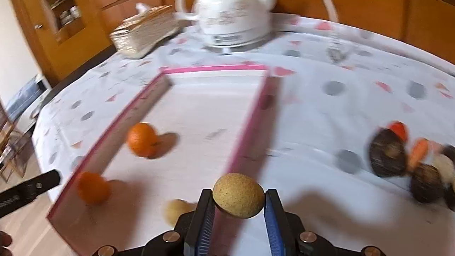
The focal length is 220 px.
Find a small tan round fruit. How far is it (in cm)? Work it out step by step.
Pixel: (236, 192)
Edge pixels: (216, 180), (260, 210)
Span in pixels = √((260 - 216)² + (210 - 180)²) = 53 px
Real span ≈ 2.9 cm
Depth = focal length × real span / span in pixels = 220 × 2.9 / 53 = 12.0 cm
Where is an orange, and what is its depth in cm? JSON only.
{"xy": [141, 136], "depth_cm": 22.0}
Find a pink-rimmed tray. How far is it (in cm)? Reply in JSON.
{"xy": [204, 111], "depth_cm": 28.4}
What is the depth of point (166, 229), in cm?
17.4
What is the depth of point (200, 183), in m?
0.20
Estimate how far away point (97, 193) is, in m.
0.19
